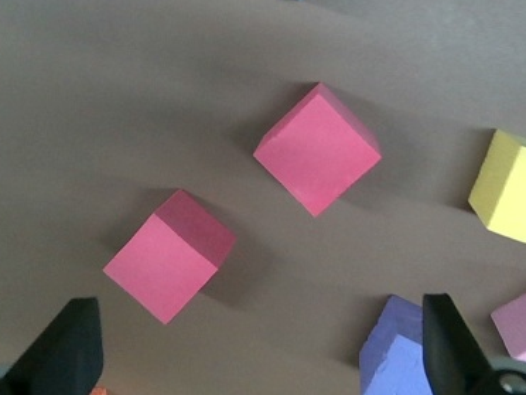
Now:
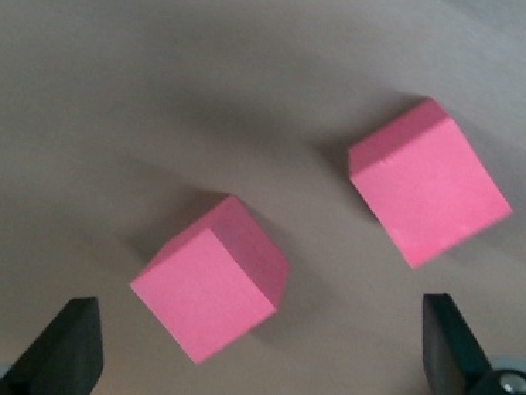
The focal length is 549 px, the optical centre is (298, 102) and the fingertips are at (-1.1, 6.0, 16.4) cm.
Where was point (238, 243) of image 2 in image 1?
[182, 223]
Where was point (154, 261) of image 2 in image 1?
[120, 249]
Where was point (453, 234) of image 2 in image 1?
[341, 185]
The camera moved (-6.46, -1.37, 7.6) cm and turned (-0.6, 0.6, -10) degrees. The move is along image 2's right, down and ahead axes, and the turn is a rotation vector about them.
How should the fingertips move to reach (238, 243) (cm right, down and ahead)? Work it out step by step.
In image 1: (182, 223)
Lens distortion: small
With the camera's turn undone = (182, 223) rotated by (0.6, -0.6, 10) degrees = (157, 195)
Shift in x = 157 − 238 = -81 px
Pixels from centre = 157 − 298 = -141 px
Depth = (focal length × move right − pixels from centre × move ahead) ÷ shift = (549 × (-6.46) − (-141) × 7.6) ÷ (-81) = (-3546.54 − (-1071.6)) ÷ (-81) = -2474.94 ÷ (-81) = 30.6 cm
Right of the camera = (x − centre x) × depth ÷ focal length = (238 − 298) × 30.6 ÷ 549 = -3.3 cm
Down from the camera = (y − centre y) × depth ÷ focal length = (243 − 102) × 30.6 ÷ 549 = 7.9 cm
From the fingertips = (right, down, depth) − fingertips = (-3.3, 7.9, 30.6) − (-1.1, 6.0, 16.4) = (-2.2, 1.9, 14.2) cm
Would the fingertips close on that exact spot? no
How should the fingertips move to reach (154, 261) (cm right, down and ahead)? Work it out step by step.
In image 1: (120, 249)
Lens distortion: small
With the camera's turn undone = (120, 249) rotated by (0.6, -0.6, 10) degrees = (92, 210)
Shift in x = 92 − 154 = -62 px
Pixels from centre = 92 − 298 = -206 px
Depth = (focal length × move right − pixels from centre × move ahead) ÷ shift = (549 × (-6.46) − (-206) × 7.6) ÷ (-62) = (-3546.54 − (-1565.6)) ÷ (-62) = -1980.94 ÷ (-62) = 32.0 cm
Right of the camera = (x − centre x) × depth ÷ focal length = (154 − 298) × 32.0 ÷ 549 = -8.4 cm
Down from the camera = (y − centre y) × depth ÷ focal length = (261 − 102) × 32.0 ÷ 549 = 9.3 cm
From the fingertips = (right, down, depth) − fingertips = (-8.4, 9.3, 32.0) − (-1.1, 6.0, 16.4) = (-7.3, 3.3, 15.6) cm
Would the fingertips close on that exact spot? no
